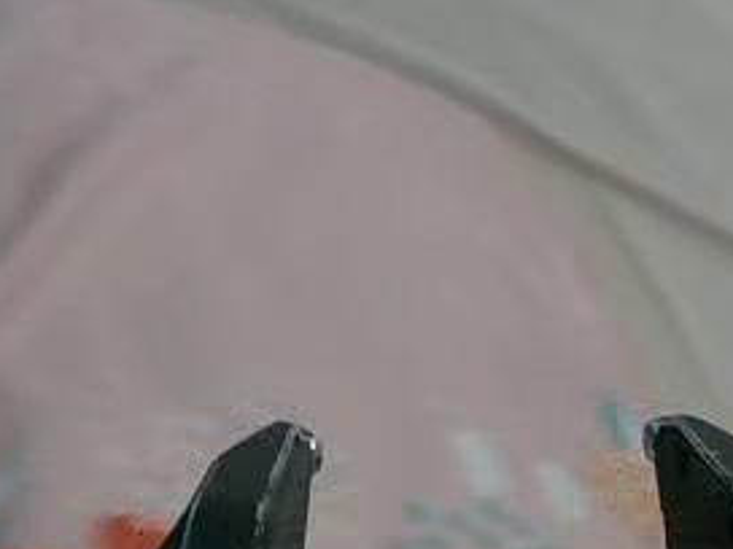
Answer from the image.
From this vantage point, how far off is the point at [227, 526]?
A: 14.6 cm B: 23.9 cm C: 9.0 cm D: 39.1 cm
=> C
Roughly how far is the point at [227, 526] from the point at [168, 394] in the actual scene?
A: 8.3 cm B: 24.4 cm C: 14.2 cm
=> B
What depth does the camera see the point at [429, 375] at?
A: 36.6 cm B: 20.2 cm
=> A
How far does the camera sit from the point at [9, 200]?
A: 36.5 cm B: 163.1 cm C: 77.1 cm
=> A
